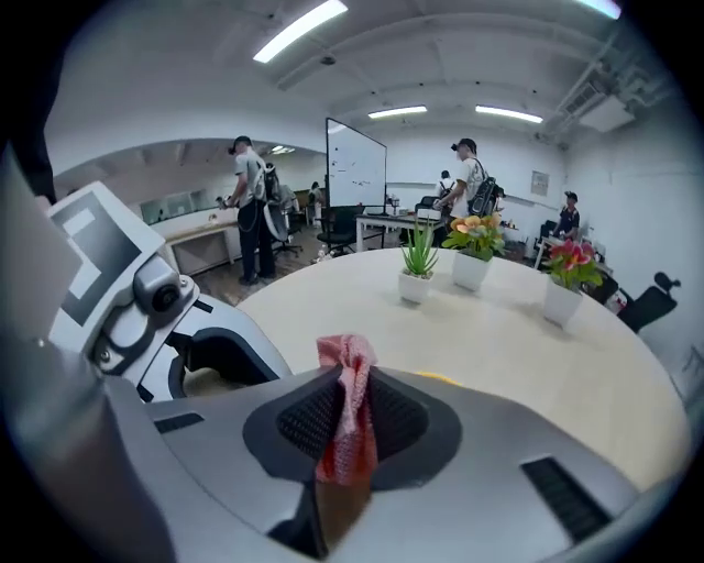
Check if the cloth located at x=350, y=368 is closer to camera than point x=372, y=186. Format: JSON
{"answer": true}
What's the length of the vector from point x=296, y=179 to the cloth located at x=350, y=368 in m? Format: JSON
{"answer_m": 5.70}
delta depth point x=296, y=179 vs point x=336, y=196 in m? Format: JSON
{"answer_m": 2.79}
I need to know: is point x=265, y=256 nearer the camera than point x=395, y=337 is? Format: JSON
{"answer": false}
Does point x=212, y=185 lie beyond 2.1 meters of the camera? Format: JSON
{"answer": true}
How much distance lies between point x=441, y=170 and point x=372, y=186, point to point in m? Format: JSON
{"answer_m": 2.82}
What's the range from the camera to point x=441, y=170 in m? Format: JSON
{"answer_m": 3.47}
